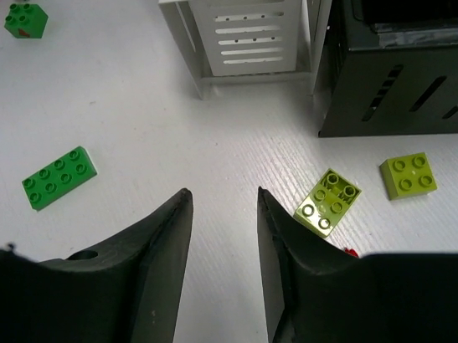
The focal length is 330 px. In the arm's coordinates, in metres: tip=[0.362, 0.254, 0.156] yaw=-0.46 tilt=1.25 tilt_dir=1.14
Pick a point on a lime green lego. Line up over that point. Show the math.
Lime green lego: at (408, 176)
Spot straight below the gripper: (243, 238)
Offset right in the image ≈ 0.135 m
Offset up in the image ≈ 0.046 m
Image right, in the arm's axes = (cos(yaw), sin(yaw)) = (cos(-0.46), sin(-0.46)) = (0.896, -0.444)
Image up, in the arm's axes = (-sin(yaw), cos(yaw)) = (0.444, 0.896)
Move = offset right × image right + offset up × image up = 0.135 × (0.896, -0.444) + 0.046 × (0.444, 0.896) = (0.141, -0.019) m
Target = tip + move = (0.362, 0.254) + (0.141, -0.019) = (0.503, 0.235) m
Distance to move = √(0.141² + (-0.019)²) = 0.142 m
Already lined up (within 0.02 m)? 0.142 ≥ 0.02, so no
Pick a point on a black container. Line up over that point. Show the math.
Black container: at (414, 59)
Spot straight below the gripper: (243, 238)
Offset right in the image ≈ 0.105 m
Offset up in the image ≈ 0.082 m
Image right, in the arm's axes = (cos(yaw), sin(yaw)) = (cos(-0.46), sin(-0.46)) = (0.896, -0.444)
Image up, in the arm's axes = (-sin(yaw), cos(yaw)) = (0.444, 0.896)
Move = offset right × image right + offset up × image up = 0.105 × (0.896, -0.444) + 0.082 × (0.444, 0.896) = (0.130, 0.027) m
Target = tip + move = (0.362, 0.254) + (0.130, 0.027) = (0.492, 0.281) m
Distance to move = √(0.130² + 0.027²) = 0.133 m
Already lined up (within 0.02 m)? 0.133 ≥ 0.02, so no
